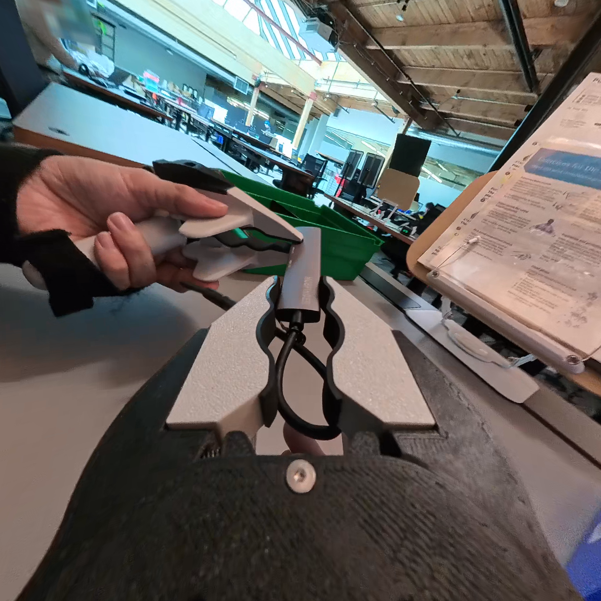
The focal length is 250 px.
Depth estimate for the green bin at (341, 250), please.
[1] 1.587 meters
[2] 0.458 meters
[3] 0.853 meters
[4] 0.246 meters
2
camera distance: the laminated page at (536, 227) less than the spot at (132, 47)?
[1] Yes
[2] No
1
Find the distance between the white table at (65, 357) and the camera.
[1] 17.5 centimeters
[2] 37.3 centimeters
1
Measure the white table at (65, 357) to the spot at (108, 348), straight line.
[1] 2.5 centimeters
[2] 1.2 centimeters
1
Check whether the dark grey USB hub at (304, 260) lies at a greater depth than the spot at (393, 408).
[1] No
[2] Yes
2
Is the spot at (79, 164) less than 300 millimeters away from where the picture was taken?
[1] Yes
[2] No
1
